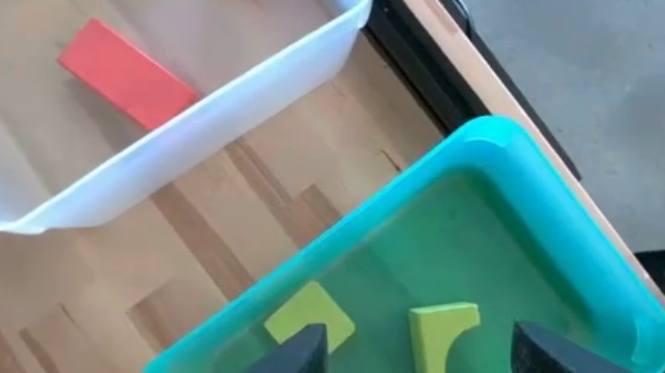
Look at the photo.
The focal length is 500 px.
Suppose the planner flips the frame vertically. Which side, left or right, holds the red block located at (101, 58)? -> Left
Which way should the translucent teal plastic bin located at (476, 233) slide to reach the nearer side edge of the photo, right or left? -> Right
